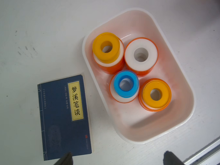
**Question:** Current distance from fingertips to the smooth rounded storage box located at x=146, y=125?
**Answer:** 176 mm

